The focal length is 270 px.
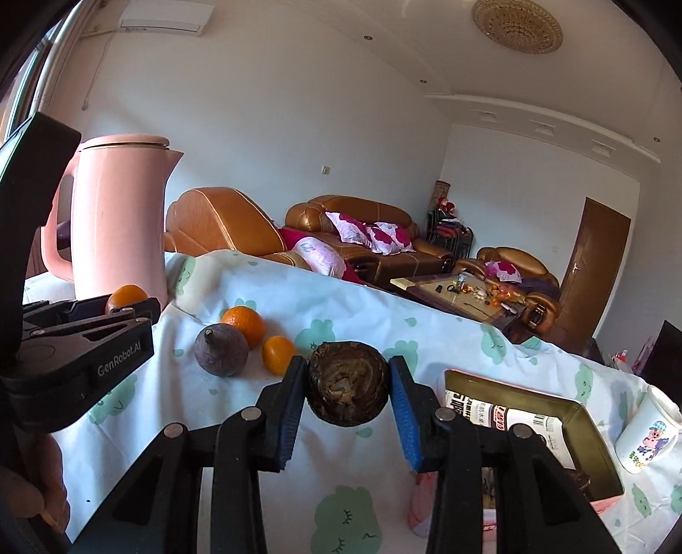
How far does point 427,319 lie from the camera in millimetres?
292

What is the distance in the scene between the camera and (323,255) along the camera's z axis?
4.458ft

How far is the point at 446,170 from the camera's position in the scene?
14.146 ft

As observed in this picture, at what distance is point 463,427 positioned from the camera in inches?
2.50

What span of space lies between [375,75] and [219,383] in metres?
3.634

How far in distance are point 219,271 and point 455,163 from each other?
4904 millimetres

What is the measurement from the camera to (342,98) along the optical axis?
2521mm

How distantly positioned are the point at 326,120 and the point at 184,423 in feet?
9.780

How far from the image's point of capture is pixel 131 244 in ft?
0.731

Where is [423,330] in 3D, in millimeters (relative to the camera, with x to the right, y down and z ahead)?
(92, 59, 280)

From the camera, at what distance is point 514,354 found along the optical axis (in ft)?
0.855

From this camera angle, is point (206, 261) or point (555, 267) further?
point (555, 267)

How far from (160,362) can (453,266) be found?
3.885 metres

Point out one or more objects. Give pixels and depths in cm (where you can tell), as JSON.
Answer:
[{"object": "purple fruit", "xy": [221, 349], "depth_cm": 20.2}, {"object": "brown bulb", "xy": [348, 383], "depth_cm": 9.8}, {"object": "open box", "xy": [595, 442]}]

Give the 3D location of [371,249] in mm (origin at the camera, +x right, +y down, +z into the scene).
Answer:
(294, -267, 2524)

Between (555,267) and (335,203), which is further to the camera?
(555,267)

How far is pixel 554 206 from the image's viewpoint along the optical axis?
3.070 meters

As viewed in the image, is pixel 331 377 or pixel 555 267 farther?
pixel 555 267
